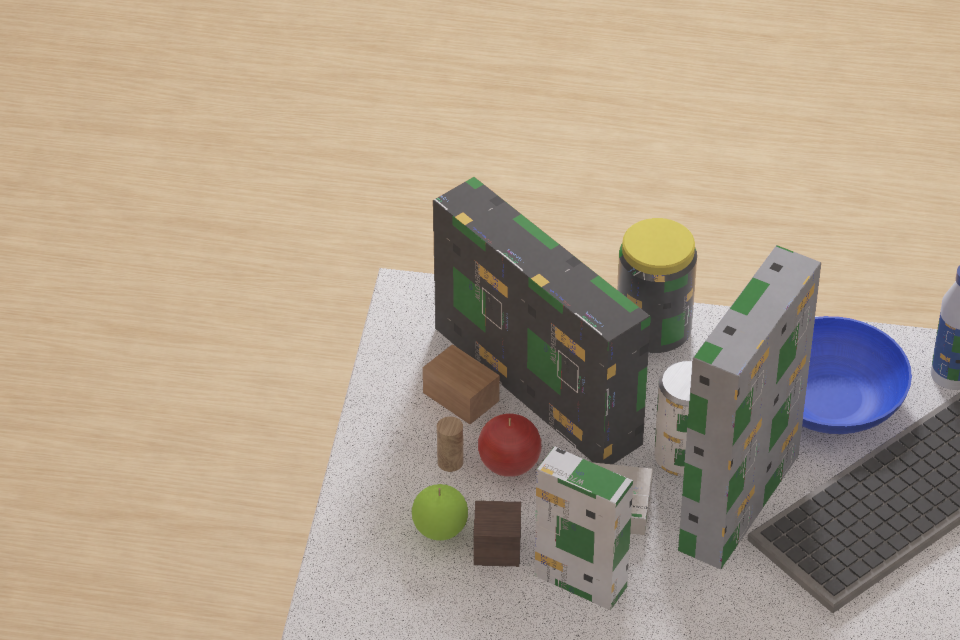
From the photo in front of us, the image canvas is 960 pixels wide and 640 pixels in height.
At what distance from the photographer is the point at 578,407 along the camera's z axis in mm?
3001

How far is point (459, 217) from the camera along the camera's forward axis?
3.016 metres

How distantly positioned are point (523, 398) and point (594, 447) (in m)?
0.119

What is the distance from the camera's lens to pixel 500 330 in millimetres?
3058

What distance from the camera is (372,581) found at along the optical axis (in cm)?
291.9

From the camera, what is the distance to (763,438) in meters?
2.884

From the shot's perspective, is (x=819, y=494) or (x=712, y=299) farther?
(x=712, y=299)

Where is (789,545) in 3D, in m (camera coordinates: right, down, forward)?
(0.328, 0.239, 2.930)

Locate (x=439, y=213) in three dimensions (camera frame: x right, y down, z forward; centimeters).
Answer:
(-4.5, -11.7, 303.9)

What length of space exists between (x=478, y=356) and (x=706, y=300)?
114.6 cm

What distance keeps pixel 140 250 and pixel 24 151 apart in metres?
0.310

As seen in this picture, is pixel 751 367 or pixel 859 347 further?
pixel 859 347

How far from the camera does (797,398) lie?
116.00 inches

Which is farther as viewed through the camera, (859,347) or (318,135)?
(318,135)

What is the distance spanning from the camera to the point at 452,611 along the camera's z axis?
289.1 cm

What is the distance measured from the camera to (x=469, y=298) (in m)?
3.079

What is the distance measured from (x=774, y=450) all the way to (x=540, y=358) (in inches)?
10.87

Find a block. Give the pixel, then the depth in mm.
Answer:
(497, 533), 2901 mm
